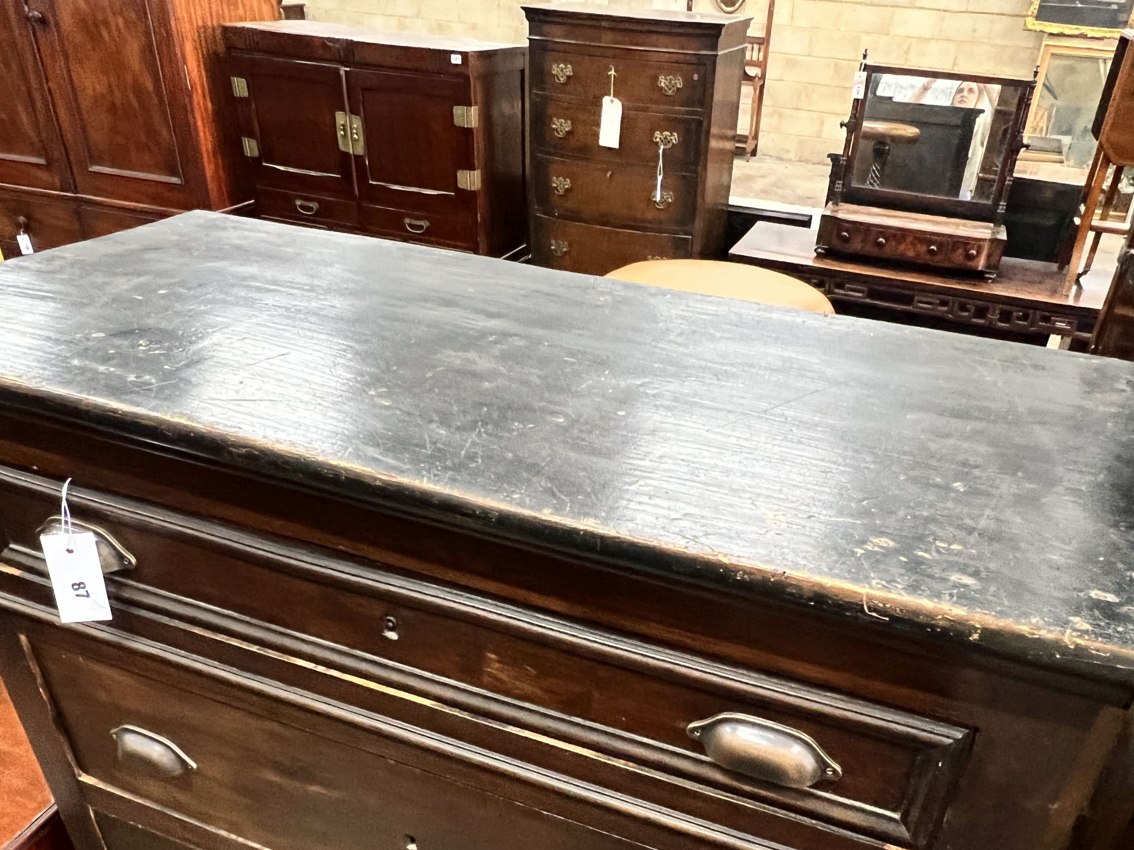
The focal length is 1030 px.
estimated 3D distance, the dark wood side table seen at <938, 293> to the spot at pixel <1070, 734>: 197 cm
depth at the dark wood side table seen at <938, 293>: 274 cm
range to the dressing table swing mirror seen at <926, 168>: 275 cm
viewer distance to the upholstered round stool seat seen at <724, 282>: 233 cm
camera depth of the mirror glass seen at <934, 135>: 267 cm
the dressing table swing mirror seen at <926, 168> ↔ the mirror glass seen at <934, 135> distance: 10 cm
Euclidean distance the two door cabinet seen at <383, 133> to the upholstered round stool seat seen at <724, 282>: 133 cm
